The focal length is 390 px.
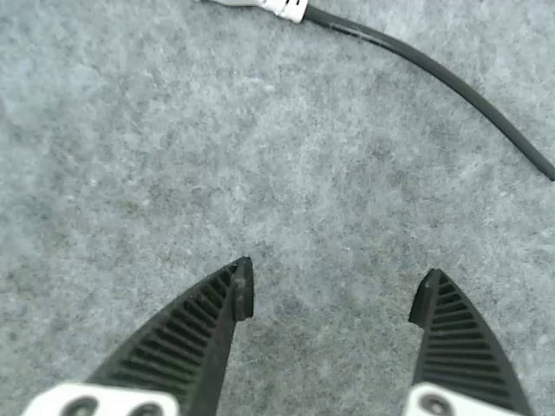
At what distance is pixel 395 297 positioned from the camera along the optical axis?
144mm

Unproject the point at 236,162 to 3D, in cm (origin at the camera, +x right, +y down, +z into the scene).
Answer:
(-1.7, -1.5, 13.0)

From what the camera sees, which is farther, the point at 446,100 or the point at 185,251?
the point at 446,100

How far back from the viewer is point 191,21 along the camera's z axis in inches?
5.00

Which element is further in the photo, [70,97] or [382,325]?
[382,325]

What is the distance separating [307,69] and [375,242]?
66 mm

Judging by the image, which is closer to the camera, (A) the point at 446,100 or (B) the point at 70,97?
(B) the point at 70,97

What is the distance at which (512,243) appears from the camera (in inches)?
6.21

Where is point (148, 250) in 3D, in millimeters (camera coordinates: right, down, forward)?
(-43, 13, 123)

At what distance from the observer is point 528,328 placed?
15.9 cm

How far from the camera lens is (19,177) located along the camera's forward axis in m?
0.114

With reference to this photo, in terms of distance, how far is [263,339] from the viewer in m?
0.132

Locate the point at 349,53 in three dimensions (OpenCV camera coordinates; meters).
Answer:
(0.022, -0.055, 0.140)

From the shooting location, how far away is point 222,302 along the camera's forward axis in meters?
0.101

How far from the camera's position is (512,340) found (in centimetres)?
15.7

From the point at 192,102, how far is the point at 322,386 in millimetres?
106

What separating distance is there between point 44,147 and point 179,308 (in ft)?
0.218

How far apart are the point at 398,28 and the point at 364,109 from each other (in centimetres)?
3.4

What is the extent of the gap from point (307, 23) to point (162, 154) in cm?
6.7

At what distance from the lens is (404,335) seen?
14.5 cm

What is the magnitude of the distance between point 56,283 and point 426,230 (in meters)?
0.126
